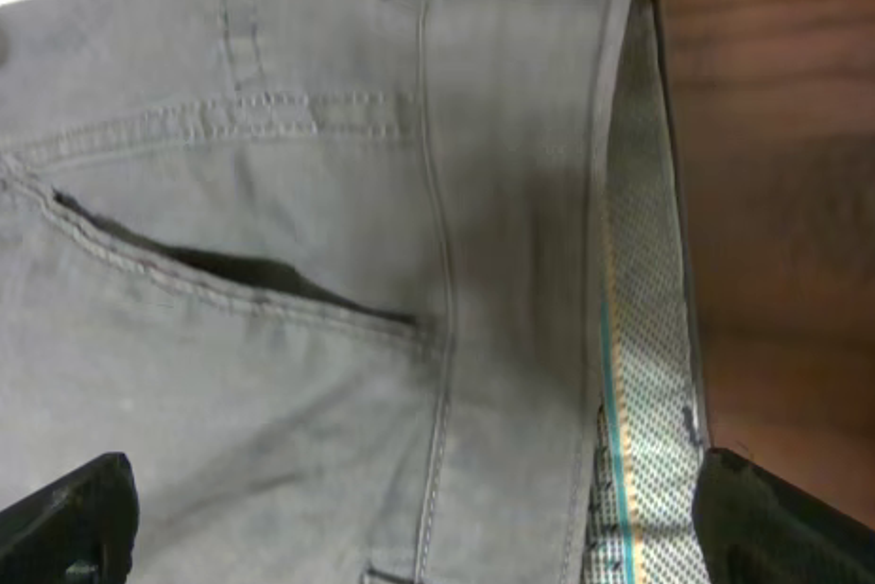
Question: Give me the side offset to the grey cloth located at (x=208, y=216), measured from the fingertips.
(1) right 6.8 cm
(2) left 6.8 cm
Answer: 2

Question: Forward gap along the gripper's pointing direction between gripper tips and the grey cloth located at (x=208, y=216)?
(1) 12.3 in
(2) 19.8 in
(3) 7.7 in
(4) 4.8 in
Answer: 4

